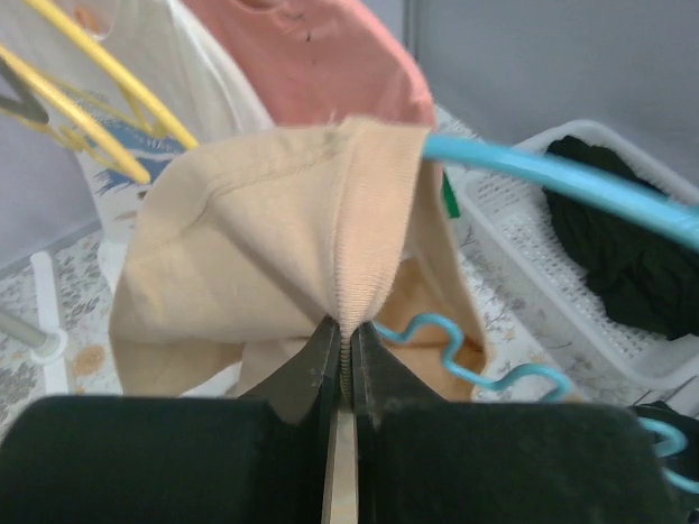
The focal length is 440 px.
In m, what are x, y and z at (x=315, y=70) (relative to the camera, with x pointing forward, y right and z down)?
(0.419, -0.032, -0.184)

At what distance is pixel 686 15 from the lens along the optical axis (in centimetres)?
48.6

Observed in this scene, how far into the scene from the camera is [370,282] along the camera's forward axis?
5.08 inches

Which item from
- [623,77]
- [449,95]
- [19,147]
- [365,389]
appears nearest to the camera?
[365,389]

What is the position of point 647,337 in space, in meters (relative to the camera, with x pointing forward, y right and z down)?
(0.558, 0.389, 0.098)

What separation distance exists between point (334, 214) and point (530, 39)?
2.271 ft

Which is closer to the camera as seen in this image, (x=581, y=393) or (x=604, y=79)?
(x=581, y=393)

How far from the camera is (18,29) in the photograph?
44.3 cm

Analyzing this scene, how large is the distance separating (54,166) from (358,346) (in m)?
0.753

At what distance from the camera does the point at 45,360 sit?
1.997 feet

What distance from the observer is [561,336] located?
0.567m

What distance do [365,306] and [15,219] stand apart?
2.617 feet

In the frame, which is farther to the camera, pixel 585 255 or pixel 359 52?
pixel 585 255

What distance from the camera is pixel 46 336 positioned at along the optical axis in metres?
0.604

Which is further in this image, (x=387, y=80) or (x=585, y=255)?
(x=585, y=255)

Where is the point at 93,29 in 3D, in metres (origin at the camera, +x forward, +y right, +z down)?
(0.387, -0.228, -0.207)

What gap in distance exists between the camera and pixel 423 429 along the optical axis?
0.109 ft

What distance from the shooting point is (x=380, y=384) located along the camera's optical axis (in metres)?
0.086

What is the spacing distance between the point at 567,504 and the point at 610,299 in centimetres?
63.4

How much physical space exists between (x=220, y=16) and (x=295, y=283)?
0.431m

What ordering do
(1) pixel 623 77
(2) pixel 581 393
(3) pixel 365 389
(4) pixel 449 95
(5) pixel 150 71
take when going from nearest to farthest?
(3) pixel 365 389
(5) pixel 150 71
(2) pixel 581 393
(1) pixel 623 77
(4) pixel 449 95

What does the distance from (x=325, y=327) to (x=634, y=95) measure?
645 mm

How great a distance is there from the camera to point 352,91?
406mm
